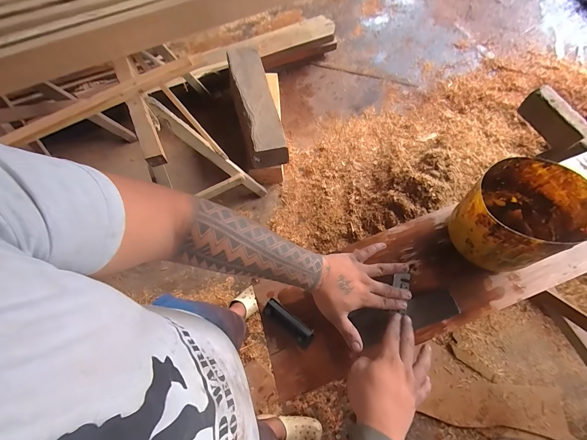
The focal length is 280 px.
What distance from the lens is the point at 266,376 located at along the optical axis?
1266 mm

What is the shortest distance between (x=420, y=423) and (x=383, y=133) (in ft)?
5.17

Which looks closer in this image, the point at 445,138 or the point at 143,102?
the point at 143,102

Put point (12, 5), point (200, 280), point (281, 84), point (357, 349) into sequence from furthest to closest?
point (281, 84), point (200, 280), point (12, 5), point (357, 349)

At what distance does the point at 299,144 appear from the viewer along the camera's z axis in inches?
72.86

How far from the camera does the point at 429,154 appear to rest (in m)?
1.42

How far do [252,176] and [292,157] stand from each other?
12.73 inches

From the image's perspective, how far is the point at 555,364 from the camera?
129.3 cm

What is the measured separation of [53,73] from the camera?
36.47 inches

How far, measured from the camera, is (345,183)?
1635mm

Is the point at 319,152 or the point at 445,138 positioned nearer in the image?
the point at 445,138

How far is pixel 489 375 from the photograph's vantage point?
126.6 cm

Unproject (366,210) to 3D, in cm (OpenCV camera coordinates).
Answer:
(39.4, -5.0, 149.3)

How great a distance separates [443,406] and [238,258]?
1.36 metres

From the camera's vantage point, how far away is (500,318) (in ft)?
4.46

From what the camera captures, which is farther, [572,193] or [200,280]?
[200,280]

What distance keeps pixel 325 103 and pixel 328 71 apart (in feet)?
0.88

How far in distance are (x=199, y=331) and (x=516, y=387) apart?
153.6cm

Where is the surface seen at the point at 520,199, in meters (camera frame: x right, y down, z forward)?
(0.461, -0.041, 0.560)

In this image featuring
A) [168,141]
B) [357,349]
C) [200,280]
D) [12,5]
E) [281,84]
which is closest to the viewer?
[357,349]

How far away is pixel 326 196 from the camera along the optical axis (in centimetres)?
162.7

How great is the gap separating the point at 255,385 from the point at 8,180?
52.04 inches

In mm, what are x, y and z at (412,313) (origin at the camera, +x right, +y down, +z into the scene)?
(224, 176, 519)
